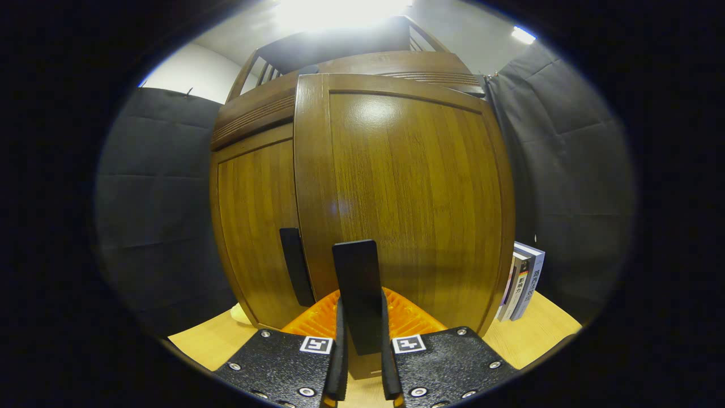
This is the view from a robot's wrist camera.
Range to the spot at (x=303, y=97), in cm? 14.5 cm
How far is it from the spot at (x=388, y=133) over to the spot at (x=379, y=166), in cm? 4.2 cm
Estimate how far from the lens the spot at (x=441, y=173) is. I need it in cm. 18.5 cm
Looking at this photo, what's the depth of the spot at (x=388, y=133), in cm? 16.9 cm
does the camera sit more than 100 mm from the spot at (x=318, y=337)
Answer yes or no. no
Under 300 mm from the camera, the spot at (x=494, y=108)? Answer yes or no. no
